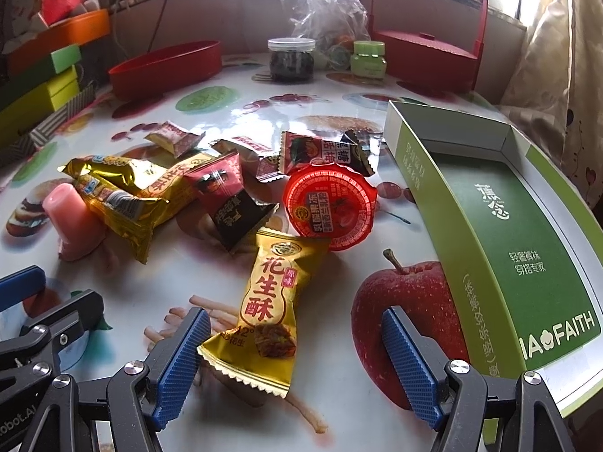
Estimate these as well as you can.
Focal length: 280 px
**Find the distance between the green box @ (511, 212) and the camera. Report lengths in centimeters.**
16.5 centimeters

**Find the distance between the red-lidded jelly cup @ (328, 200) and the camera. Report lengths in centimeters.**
13.4 centimeters

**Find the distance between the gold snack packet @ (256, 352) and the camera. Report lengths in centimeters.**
10.0 centimeters

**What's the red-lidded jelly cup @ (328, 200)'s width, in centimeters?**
4.7 centimeters

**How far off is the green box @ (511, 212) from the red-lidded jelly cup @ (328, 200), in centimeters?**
15.4 centimeters

